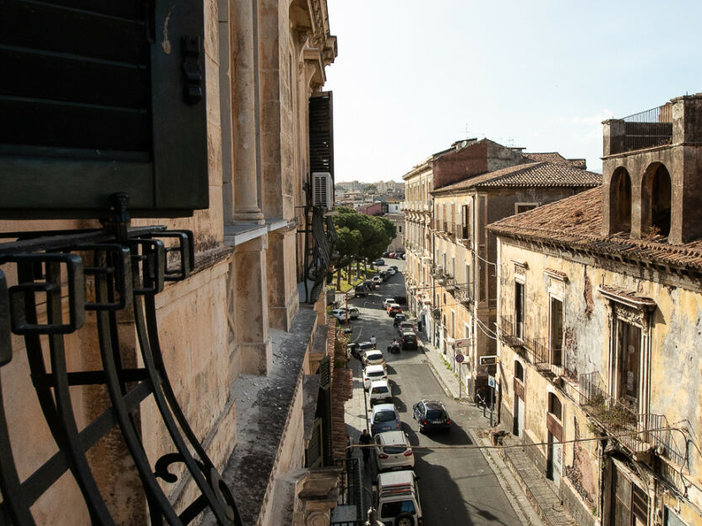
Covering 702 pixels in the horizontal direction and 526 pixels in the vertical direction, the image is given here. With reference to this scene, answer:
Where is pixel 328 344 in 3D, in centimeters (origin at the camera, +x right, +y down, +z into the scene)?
(-42, 150, 1065)

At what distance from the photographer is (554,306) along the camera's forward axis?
1612cm

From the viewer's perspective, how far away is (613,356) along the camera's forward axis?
1282cm

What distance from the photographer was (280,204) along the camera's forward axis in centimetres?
698

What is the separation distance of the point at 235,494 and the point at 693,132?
10.9 m

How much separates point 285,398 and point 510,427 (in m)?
17.3

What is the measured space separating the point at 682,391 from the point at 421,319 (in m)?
29.8

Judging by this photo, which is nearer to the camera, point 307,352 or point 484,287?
point 307,352

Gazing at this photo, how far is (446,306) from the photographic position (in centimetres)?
3158

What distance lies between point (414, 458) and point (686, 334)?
11.1m

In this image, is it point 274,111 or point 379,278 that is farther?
point 379,278

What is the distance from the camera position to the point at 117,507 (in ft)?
7.37

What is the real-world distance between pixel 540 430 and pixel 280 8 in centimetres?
1508

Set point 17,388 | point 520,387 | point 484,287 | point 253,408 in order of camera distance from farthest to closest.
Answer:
1. point 484,287
2. point 520,387
3. point 253,408
4. point 17,388

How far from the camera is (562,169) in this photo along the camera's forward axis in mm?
24483

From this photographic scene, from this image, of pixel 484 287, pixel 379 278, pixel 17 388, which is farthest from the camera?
pixel 379 278

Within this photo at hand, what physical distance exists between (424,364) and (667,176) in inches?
836

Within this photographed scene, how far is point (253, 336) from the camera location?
17.5ft

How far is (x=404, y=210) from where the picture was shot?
155 feet

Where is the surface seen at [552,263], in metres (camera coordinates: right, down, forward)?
(5.56, 0.02, 15.89)

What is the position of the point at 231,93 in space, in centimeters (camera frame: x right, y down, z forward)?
(-101, -144, 489)

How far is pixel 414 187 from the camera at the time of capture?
41.2 meters

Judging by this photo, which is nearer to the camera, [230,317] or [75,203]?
[75,203]
